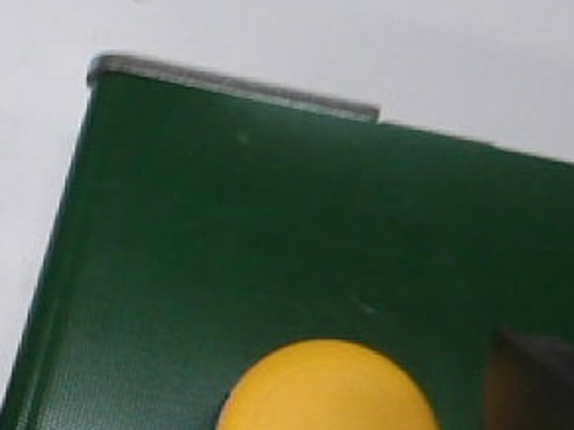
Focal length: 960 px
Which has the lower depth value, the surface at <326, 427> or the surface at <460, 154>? the surface at <326, 427>
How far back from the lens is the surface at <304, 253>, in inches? 9.7 in
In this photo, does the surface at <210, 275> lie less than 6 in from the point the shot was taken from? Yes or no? no
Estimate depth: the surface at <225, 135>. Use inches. 10.0 in
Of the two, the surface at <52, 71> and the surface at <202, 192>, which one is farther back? the surface at <52, 71>
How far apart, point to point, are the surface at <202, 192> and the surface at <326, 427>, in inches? 3.8 in
